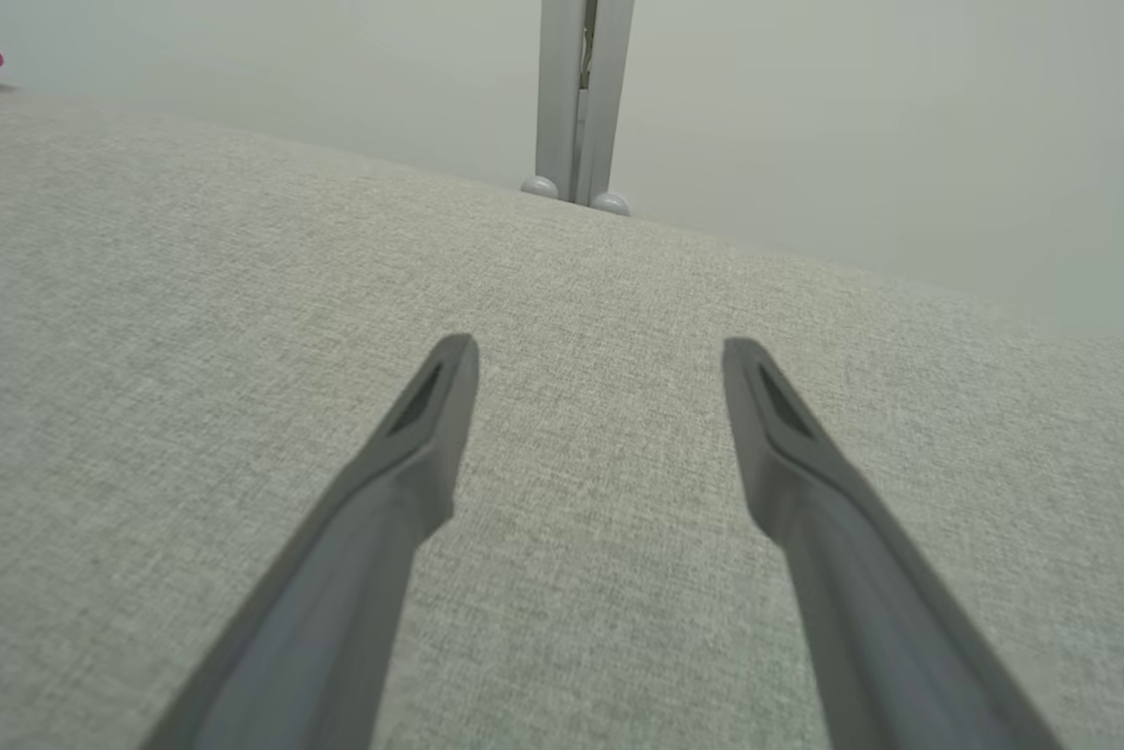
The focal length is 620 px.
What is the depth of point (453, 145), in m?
0.636
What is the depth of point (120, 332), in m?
0.188
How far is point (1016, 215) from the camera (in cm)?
52.2
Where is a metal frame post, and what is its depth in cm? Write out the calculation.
Location: (581, 30)
Endpoints: (541, 25), (629, 33)
Size in the image = √((629 - 541)² + (33 - 25)²) = 88 px
Actual size ≈ 7.9 cm
Distance = focal length × actual size / size in the image = 620 × 7.9 / 88 = 55.7 cm
